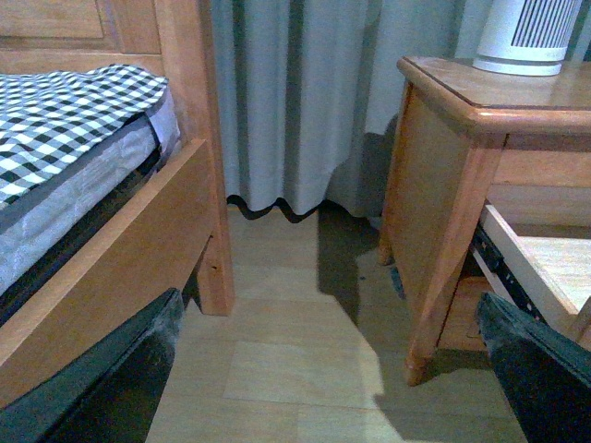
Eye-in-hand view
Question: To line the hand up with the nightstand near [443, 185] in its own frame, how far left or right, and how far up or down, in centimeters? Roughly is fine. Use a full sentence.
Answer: In gripper coordinates, pointing the fingers straight at the nightstand near [443, 185] calls for a shift of 19 centimetres to the right and 13 centimetres down.

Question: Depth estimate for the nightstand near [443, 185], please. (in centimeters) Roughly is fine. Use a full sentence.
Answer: From where the picture was taken, the nightstand near [443, 185] is about 49 centimetres away.

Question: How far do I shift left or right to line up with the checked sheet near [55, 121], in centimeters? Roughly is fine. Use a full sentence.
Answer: The TCP must translate sideways to align with the checked sheet near [55, 121], by 22 centimetres to the left.

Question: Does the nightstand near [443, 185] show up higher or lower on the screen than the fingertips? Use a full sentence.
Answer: The nightstand near [443, 185] is higher in the shot.

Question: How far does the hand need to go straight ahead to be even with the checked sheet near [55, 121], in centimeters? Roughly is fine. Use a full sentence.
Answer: Depth-wise, along the approach, the checked sheet near [55, 121] lies in front of the fingers by 25 centimetres.

